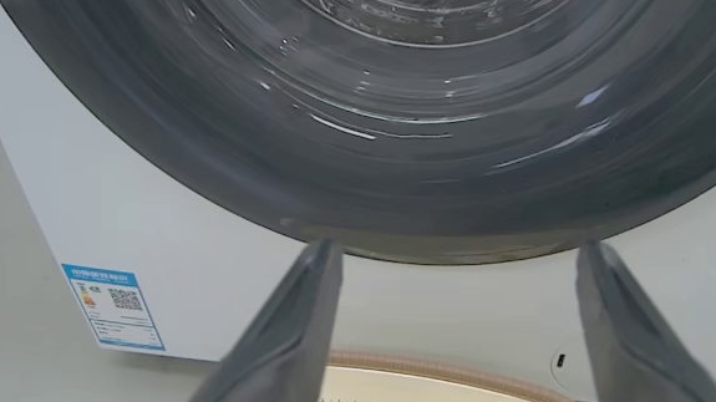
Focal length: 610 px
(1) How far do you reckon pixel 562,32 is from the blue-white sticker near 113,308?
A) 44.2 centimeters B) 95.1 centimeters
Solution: A
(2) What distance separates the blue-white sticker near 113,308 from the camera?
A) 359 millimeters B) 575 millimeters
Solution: B
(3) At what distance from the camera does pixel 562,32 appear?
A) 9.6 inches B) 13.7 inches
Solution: B
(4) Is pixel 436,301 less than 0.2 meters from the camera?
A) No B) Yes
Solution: A
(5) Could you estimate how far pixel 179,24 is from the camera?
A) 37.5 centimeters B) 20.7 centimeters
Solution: A
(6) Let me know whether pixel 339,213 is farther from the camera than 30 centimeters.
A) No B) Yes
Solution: B
